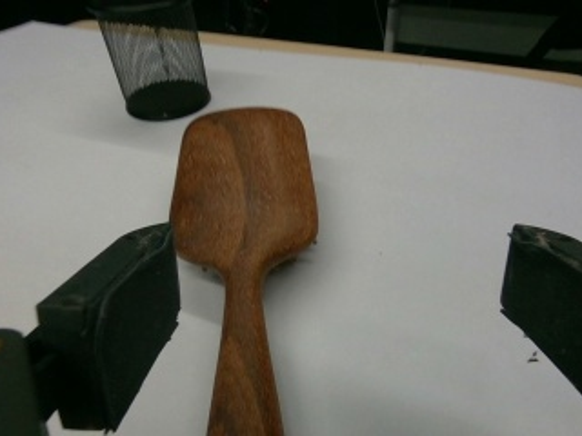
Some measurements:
**Need to know the nearer one: pixel (257, 68) or pixel (344, 233). Tell me briefly.**
Of pixel (257, 68) and pixel (344, 233), the one in front from the camera's view is pixel (344, 233).

**What's the distance from my viewpoint to pixel (64, 31)? No need to be exact. Tell me briefly.**
Pixel (64, 31) is at a depth of 58 cm.

**Is pixel (2, 247) nearer the camera than pixel (321, 418) is? (yes/no)**
no

